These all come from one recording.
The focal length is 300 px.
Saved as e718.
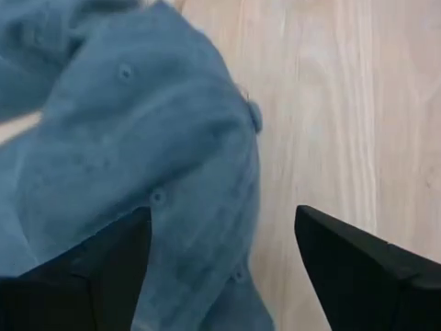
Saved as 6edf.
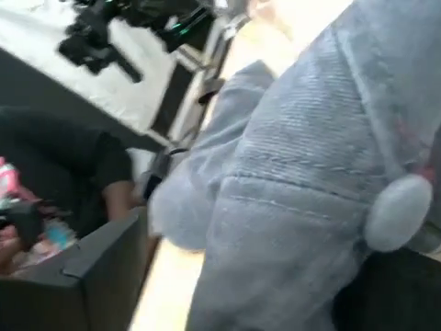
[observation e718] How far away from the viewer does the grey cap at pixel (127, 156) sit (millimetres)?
127 millimetres
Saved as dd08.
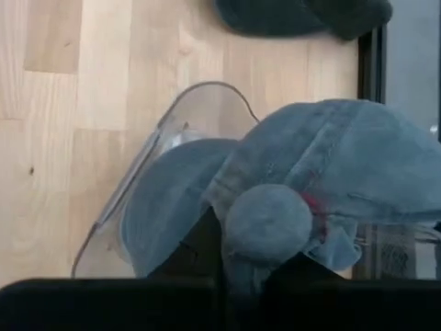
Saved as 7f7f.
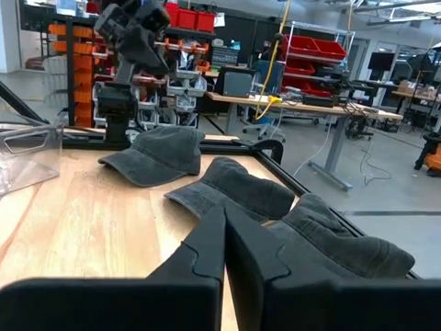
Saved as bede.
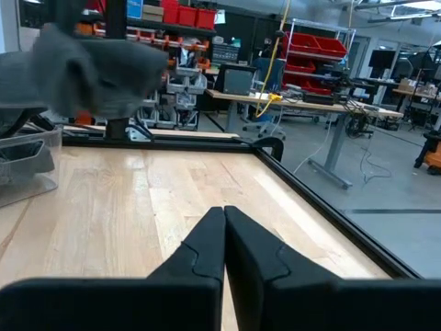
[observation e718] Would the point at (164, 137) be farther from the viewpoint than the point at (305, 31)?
no
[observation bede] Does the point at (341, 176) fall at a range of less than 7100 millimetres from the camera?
yes
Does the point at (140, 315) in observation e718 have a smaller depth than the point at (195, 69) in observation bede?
yes
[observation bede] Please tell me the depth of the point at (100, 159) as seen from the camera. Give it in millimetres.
635 millimetres
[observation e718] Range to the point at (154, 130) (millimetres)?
128 millimetres
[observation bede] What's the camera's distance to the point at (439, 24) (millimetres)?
5143 millimetres
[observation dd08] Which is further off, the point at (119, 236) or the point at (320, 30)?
the point at (320, 30)
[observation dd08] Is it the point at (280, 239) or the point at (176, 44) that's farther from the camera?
the point at (176, 44)
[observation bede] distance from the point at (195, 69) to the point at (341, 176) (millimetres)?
2251 millimetres
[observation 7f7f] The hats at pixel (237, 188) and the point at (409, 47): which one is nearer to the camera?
the hats at pixel (237, 188)
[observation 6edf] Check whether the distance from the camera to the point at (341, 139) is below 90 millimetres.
yes
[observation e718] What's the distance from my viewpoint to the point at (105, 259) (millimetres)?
65 millimetres
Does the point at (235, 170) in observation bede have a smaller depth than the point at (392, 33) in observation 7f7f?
yes
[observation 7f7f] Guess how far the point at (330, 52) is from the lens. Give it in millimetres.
3491 millimetres
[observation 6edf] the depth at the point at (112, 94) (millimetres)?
1868 millimetres
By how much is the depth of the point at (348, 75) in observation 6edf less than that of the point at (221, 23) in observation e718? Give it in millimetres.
171 millimetres
